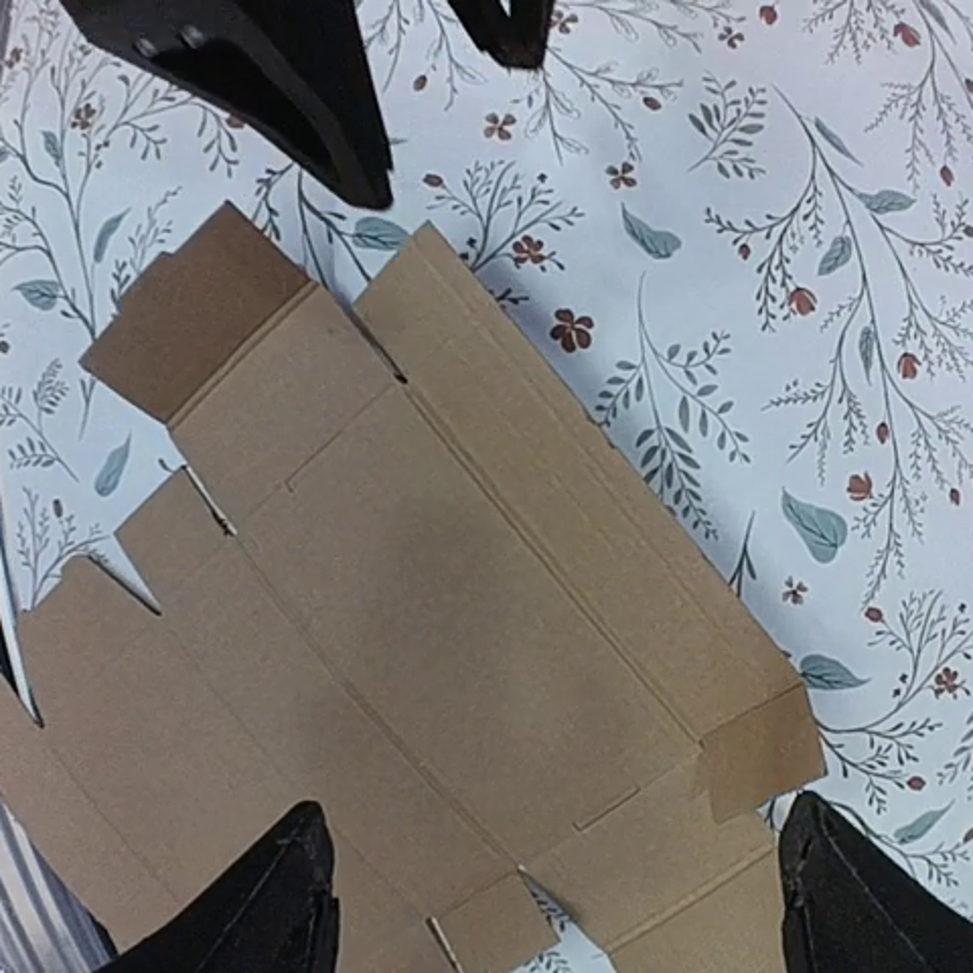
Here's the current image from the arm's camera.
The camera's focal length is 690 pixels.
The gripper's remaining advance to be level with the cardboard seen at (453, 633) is 14.7 centimetres.
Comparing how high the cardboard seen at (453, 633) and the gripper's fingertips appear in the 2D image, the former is higher.
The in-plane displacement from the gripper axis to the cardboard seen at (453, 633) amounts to 3.7 centimetres to the left and 7.2 centimetres down.
